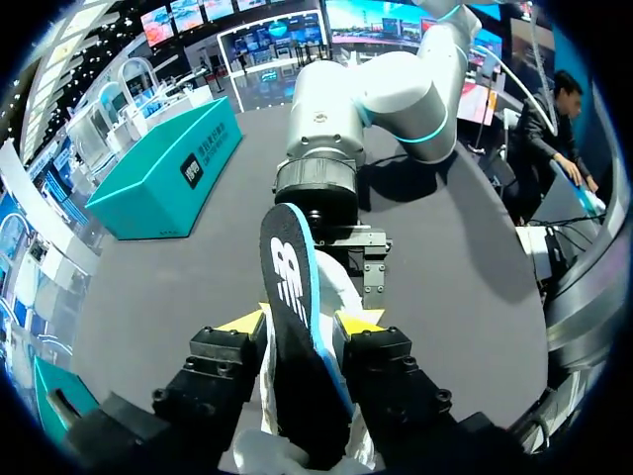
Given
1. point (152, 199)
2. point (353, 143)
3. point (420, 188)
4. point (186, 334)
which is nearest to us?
point (353, 143)

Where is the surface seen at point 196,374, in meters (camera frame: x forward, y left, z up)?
(0.059, 0.044, -0.053)

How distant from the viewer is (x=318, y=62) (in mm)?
236

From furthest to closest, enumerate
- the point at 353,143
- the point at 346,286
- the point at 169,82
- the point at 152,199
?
the point at 169,82
the point at 152,199
the point at 353,143
the point at 346,286

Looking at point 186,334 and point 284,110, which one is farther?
point 284,110

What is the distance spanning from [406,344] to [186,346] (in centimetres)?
27.8

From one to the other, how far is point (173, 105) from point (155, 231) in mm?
4906

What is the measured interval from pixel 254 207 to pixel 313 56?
19.357ft

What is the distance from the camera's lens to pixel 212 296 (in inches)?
10.45

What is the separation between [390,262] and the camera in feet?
0.85

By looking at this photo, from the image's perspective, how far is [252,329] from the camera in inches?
3.71

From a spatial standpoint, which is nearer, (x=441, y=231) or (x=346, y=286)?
(x=346, y=286)

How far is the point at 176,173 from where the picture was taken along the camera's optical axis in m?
0.30

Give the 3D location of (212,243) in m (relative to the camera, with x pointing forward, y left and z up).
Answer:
(0.322, 0.162, -0.012)

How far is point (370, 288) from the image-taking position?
18.4 cm

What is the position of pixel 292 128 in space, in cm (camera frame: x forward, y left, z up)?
(22.2, 2.0, 12.7)

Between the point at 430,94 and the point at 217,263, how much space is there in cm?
36.9

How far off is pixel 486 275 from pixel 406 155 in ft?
0.95

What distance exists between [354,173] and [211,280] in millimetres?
247

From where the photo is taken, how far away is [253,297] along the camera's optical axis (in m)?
0.26

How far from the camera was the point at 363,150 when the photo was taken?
0.22 meters

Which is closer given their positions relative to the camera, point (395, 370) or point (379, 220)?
point (395, 370)

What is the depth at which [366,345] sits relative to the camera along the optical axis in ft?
0.26
